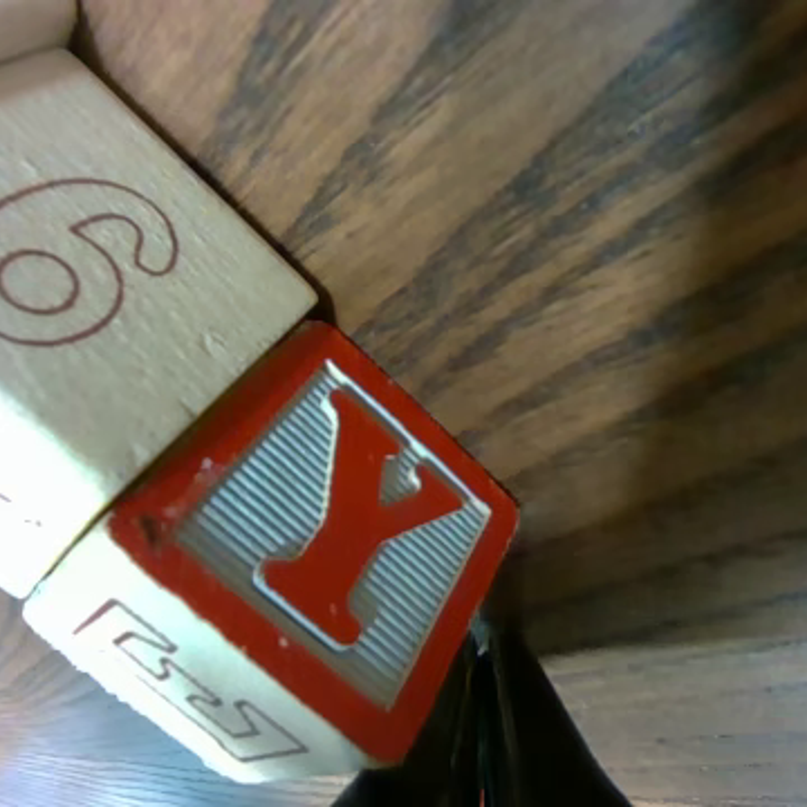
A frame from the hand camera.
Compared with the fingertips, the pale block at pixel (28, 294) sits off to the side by 32 mm to the left.
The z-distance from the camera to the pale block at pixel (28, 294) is 53 mm.
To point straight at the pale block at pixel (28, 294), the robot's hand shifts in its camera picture up.
